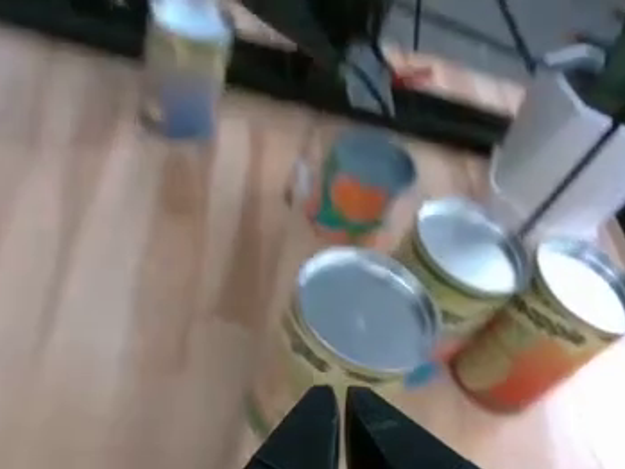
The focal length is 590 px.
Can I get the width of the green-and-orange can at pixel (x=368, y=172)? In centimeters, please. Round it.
My estimate is 5 centimeters.
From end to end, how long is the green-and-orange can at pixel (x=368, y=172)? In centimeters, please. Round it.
It measures roughly 8 centimeters.
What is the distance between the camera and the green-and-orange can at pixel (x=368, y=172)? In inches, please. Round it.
That's 15 inches.
